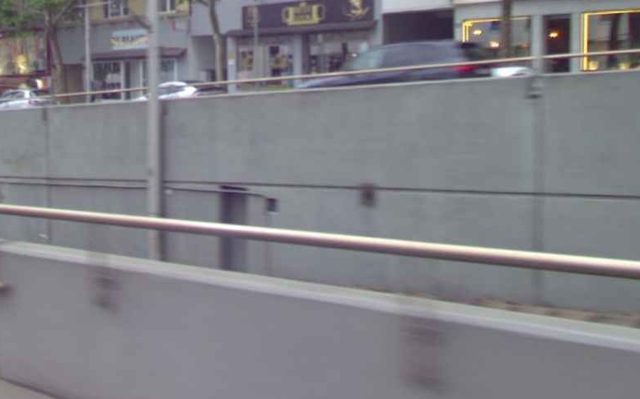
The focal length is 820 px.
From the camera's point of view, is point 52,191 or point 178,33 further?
point 178,33

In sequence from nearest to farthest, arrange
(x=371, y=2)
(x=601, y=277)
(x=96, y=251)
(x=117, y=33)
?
(x=601, y=277) → (x=96, y=251) → (x=371, y=2) → (x=117, y=33)

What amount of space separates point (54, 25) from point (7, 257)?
22.9 metres

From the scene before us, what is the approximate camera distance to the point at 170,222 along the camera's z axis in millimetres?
14667

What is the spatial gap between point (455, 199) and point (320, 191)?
2165 mm

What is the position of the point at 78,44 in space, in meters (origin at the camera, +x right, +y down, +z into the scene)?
(-13.70, -8.59, 44.93)

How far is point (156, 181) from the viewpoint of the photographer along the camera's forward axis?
1458cm

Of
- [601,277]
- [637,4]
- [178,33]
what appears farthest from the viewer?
[178,33]

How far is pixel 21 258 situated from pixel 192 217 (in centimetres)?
523

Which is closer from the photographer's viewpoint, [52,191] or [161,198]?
[161,198]

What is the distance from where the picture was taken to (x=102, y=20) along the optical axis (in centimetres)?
4390

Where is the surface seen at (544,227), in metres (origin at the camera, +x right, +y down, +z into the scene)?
(2.76, 0.32, 11.17)

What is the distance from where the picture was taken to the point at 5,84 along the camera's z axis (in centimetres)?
4884

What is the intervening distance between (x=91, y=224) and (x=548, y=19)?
19.9m

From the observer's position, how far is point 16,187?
17.1 meters

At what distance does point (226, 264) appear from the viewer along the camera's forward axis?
1431cm

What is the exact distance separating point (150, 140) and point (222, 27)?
24827 millimetres

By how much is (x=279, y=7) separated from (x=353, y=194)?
25107mm

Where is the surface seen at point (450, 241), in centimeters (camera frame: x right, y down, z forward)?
(172, 54, 1187)

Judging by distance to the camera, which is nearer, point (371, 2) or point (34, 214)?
point (34, 214)

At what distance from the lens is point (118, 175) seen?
50.2 ft

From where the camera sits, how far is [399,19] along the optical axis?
34.7 m

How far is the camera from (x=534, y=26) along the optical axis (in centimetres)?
3637
